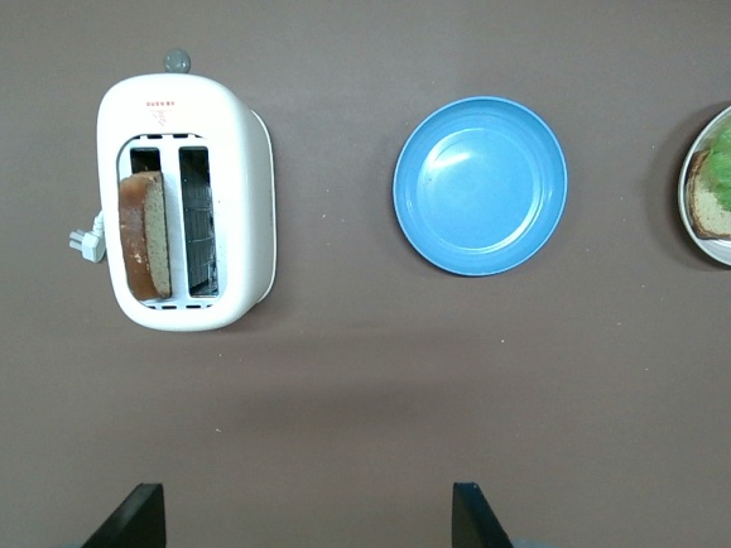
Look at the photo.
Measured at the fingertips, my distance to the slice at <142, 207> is 28.4 centimeters.
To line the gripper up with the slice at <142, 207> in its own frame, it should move 14.1 centimeters to the left and 12.0 centimeters up.
